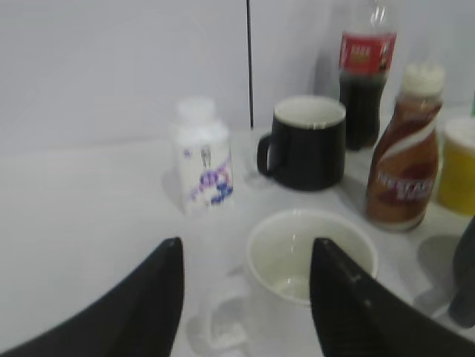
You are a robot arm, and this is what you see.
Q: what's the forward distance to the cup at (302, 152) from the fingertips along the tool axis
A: 28.1 cm forward.
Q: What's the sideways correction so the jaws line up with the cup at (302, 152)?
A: 6.7 cm right, more or less.
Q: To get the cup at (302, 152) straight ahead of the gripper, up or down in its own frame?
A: Move the gripper down.
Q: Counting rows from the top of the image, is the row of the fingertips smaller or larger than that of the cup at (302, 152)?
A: The row number is larger for the fingertips.
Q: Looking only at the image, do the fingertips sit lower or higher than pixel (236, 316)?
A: In the image, the fingertips appear higher than pixel (236, 316).
